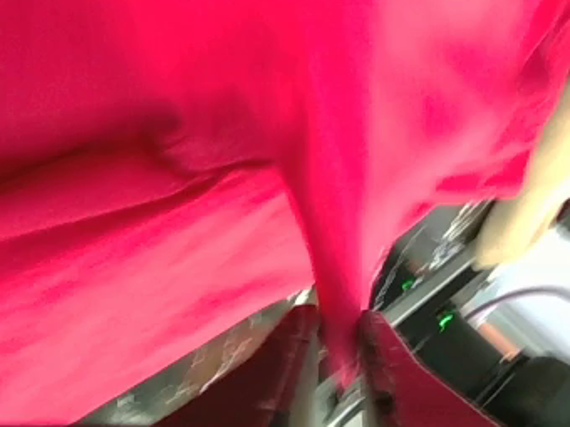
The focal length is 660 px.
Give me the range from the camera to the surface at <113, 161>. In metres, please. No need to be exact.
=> It's 0.12m away.
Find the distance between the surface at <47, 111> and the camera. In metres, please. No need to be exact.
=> 0.11m.
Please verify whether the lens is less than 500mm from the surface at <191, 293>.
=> yes
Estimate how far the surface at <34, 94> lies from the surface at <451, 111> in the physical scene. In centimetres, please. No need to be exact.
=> ~15cm
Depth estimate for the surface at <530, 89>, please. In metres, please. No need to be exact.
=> 0.28m or so.
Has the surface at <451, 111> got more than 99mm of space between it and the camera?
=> yes
